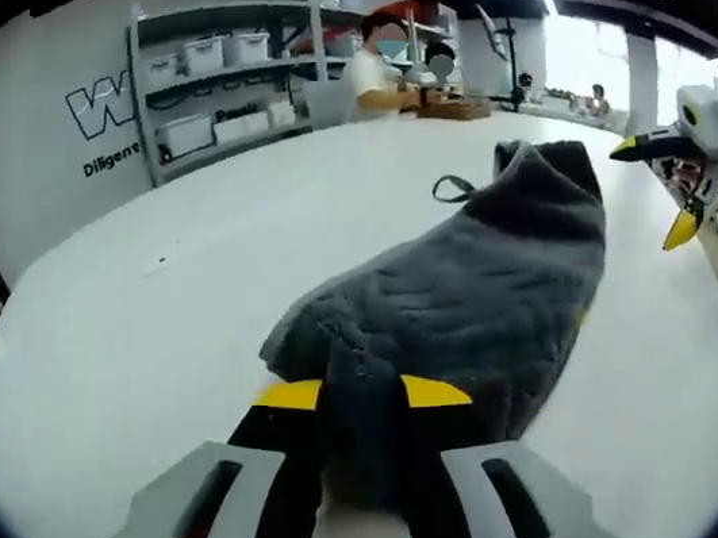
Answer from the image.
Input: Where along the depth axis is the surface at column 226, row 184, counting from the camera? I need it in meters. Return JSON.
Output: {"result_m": 0.545}
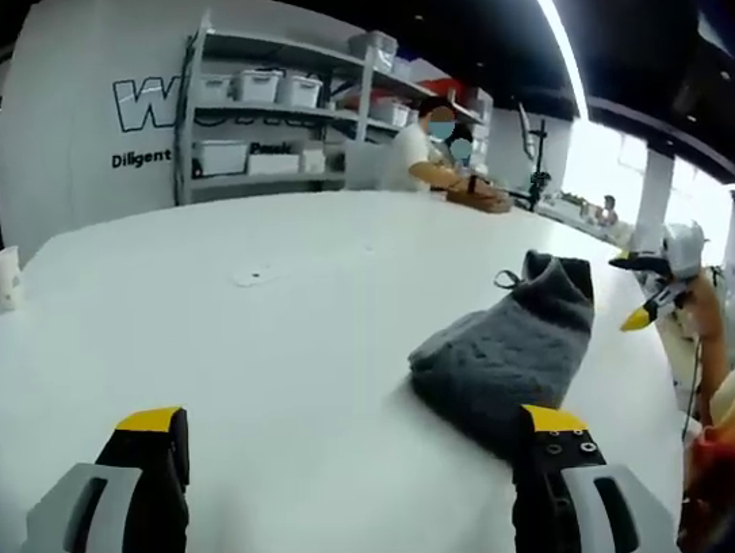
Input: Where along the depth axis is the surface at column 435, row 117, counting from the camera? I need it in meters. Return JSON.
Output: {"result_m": 1.548}
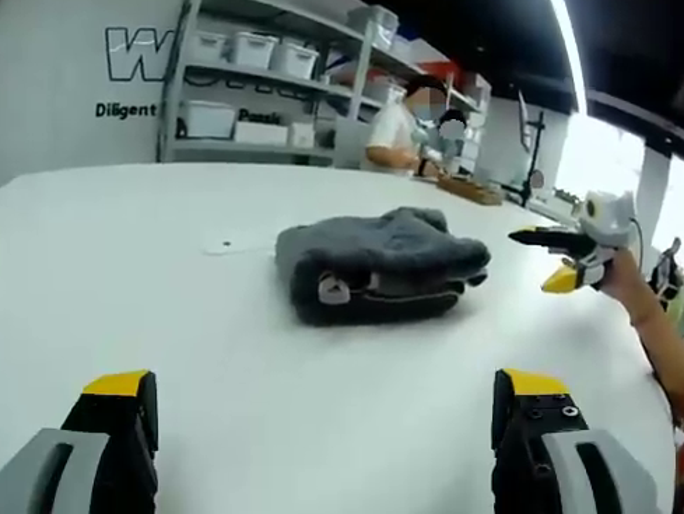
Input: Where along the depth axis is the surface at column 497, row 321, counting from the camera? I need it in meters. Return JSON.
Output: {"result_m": 0.308}
